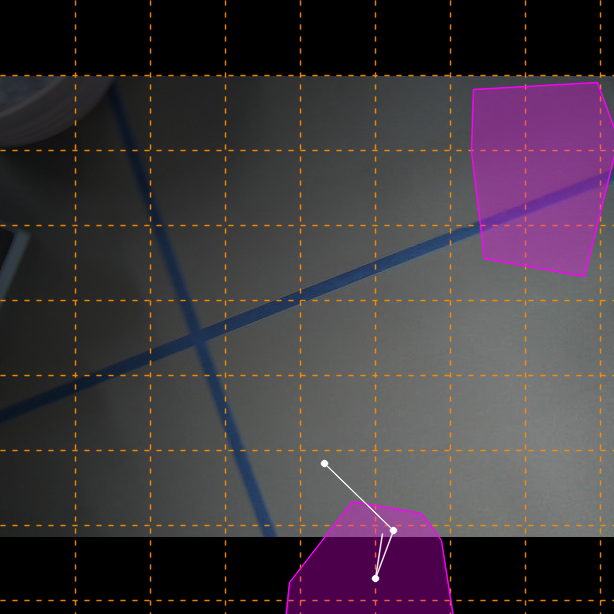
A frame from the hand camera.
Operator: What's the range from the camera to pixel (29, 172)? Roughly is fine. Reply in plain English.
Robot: Along the camera's viewing axis, pixel (29, 172) is 13 inches out.
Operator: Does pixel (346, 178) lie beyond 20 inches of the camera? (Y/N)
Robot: N
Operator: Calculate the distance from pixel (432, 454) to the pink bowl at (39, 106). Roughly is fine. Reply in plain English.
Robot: The real-world distance between pixel (432, 454) and the pink bowl at (39, 106) is approximately 15 inches.
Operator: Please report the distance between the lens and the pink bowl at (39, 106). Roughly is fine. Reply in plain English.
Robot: The camera is separated from the pink bowl at (39, 106) by 12 inches.
